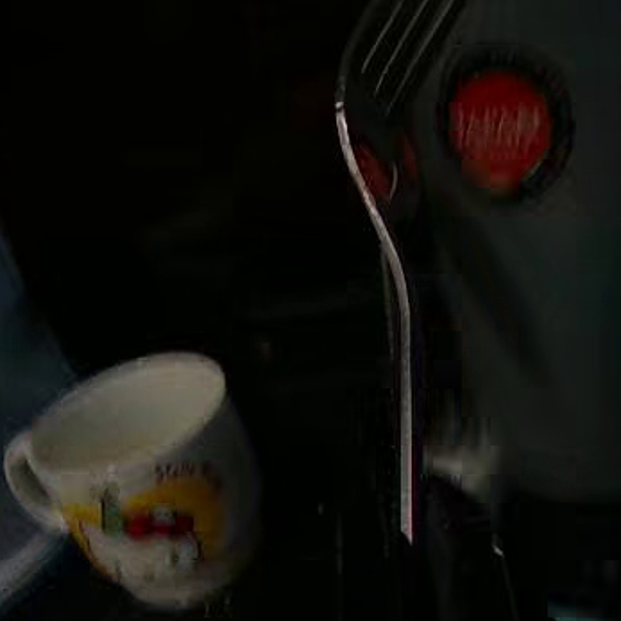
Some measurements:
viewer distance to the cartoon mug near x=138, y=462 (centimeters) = 26.6
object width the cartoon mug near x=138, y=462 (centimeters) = 8.2
